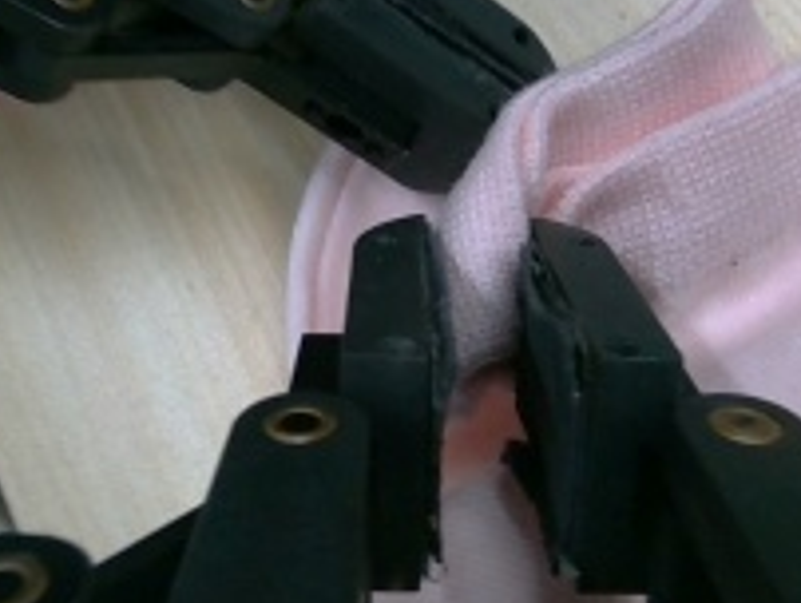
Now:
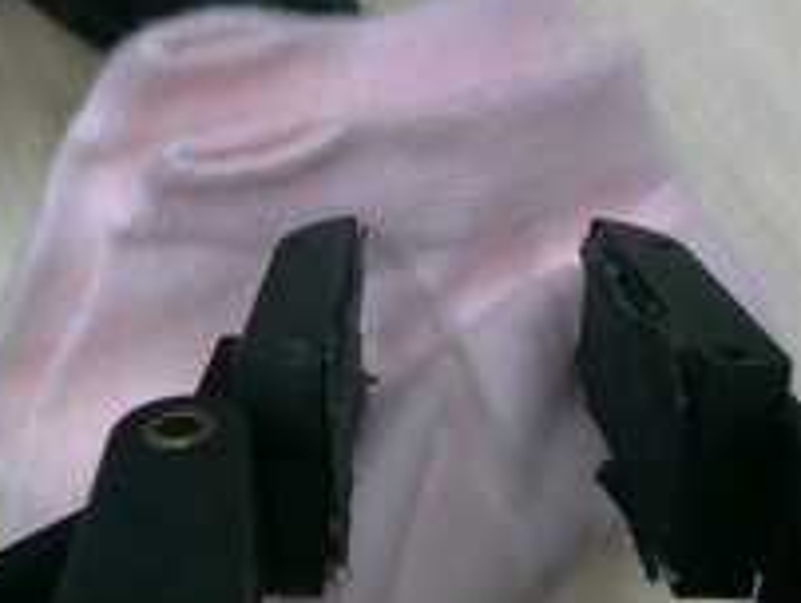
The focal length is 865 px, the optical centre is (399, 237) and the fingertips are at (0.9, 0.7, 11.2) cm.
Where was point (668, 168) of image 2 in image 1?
out of view
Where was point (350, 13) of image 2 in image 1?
[549, 73]
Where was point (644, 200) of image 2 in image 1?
out of view
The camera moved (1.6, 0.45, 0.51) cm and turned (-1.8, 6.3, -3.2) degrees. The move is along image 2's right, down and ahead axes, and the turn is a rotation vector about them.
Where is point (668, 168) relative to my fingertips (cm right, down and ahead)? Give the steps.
In image 1: out of view, so can't triangulate
Depth by eye ≈ 10.8 cm
Right of the camera = (x - centre x) × depth / focal length = (668 - 399) × 10.8 / 865 = 3.4 cm
Down from the camera = (y - centre y) × depth / focal length = (168 - 237) × 10.8 / 865 = -0.9 cm
Offset = (right, down, depth) - fingertips = (3.4, -0.9, 10.8) - (0.9, 0.7, 11.2) = (2.5, -1.6, -0.4) cm
If I closed now, would that point be between the fingertips? maybe
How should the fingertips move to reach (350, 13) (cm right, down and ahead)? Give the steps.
In image 1: (549, 73)
Lens distortion: small
Without the rotation = (549, 73) rotated by (1.8, -6.3, 3.2) degrees = (463, 53)
Parallax in x = 463 - 350 = 113 px
Pixels from centre = 463 - 399 = 64 px
Depth = (focal length × move right - pixels from centre × move ahead) / parallax = (865 × 1.6 - 64 × 0.51) / 113 = (1384 - 32.64) / 113 = 1351.36 / 113 = 12.0 cm
Right of the camera = (x - centre x) × depth / focal length = (350 - 399) × 12.0 / 865 = -0.7 cm
Down from the camera = (y - centre y) × depth / focal length = (13 - 237) × 12.0 / 865 = -3.1 cm
Offset = (right, down, depth) - fingertips = (-0.7, -3.1, 12.0) - (0.9, 0.7, 11.2) = (-1.6, -3.8, 0.8) cm
If I closed now, would that point be between the fingertips? no
